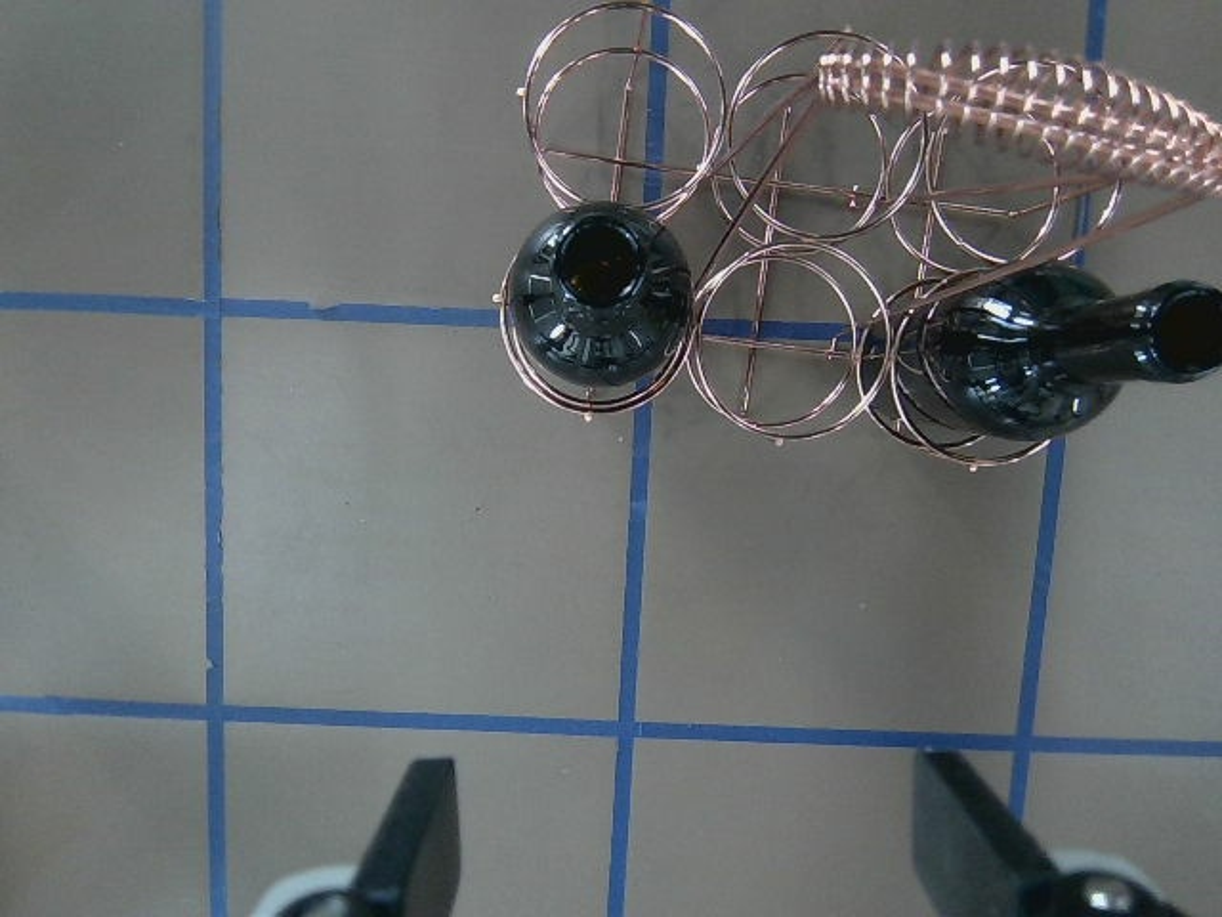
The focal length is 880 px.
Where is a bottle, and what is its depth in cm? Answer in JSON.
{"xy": [600, 277], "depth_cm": 24.4}
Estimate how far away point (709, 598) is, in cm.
51.6
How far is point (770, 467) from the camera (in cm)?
50.6
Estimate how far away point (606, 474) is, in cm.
50.7
